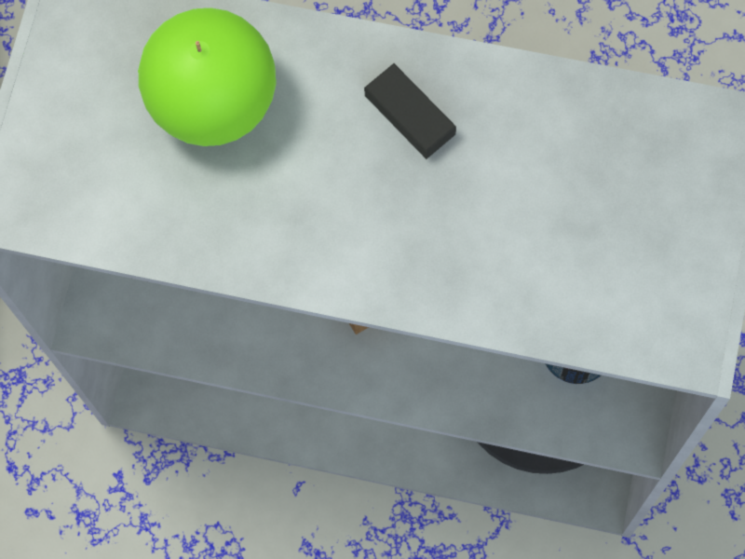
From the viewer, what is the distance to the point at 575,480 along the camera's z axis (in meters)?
1.541

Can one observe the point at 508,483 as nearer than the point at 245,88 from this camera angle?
No

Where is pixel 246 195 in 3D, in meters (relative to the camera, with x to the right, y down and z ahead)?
(-0.078, -0.052, 1.082)

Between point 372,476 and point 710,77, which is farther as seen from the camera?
point 710,77

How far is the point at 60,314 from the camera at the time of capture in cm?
132.9

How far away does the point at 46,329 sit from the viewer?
129.8 centimetres

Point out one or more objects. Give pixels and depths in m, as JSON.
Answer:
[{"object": "block", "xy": [410, 111], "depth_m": 1.079}]

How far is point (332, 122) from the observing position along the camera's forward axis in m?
1.095

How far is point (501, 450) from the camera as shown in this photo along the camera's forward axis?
60.27 inches

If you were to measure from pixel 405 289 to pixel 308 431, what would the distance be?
522mm

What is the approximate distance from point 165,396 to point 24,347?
14.1 centimetres

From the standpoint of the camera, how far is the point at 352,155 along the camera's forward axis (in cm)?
108.8

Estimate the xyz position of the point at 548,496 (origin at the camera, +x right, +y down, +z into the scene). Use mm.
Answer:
(155, 190, 1537)

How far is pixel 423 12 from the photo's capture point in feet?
5.539

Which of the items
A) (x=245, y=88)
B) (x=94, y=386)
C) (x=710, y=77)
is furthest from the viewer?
(x=710, y=77)

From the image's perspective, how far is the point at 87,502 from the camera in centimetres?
155.4

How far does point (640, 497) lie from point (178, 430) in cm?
41.9

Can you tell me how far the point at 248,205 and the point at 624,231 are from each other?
231 millimetres
